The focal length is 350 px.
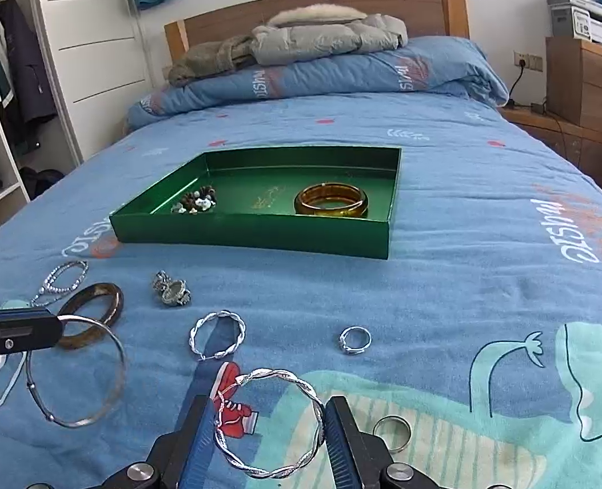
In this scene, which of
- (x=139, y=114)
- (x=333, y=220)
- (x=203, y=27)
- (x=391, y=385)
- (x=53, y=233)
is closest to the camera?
(x=391, y=385)

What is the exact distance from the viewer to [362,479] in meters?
0.068

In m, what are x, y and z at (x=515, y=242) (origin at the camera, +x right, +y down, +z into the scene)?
(0.201, -0.011, 0.287)

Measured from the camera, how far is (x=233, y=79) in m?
1.302

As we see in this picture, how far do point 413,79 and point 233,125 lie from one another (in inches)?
28.53

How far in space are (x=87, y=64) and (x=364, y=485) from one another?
1965mm

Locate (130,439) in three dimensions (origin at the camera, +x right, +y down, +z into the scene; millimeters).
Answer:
(-100, 110, 165)

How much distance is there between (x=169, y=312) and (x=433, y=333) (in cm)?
19.2

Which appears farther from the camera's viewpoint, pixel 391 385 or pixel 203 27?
pixel 203 27

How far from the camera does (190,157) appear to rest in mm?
664

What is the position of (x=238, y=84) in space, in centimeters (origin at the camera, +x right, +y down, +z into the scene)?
(-23.0, -65.2, 129.7)

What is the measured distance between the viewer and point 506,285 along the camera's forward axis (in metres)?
0.239

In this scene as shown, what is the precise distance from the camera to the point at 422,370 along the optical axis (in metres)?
0.186

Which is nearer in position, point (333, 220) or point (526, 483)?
point (526, 483)

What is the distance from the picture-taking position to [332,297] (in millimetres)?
248

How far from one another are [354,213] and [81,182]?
2.345 feet

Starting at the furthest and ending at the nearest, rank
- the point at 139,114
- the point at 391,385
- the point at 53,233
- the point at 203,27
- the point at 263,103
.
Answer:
the point at 203,27 → the point at 139,114 → the point at 263,103 → the point at 53,233 → the point at 391,385

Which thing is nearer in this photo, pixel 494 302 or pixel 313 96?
pixel 494 302

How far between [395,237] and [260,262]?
0.401 feet

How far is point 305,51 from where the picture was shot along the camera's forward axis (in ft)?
3.957

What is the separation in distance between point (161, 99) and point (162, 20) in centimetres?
81.1

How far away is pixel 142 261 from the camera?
0.327 metres

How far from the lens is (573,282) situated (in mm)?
230
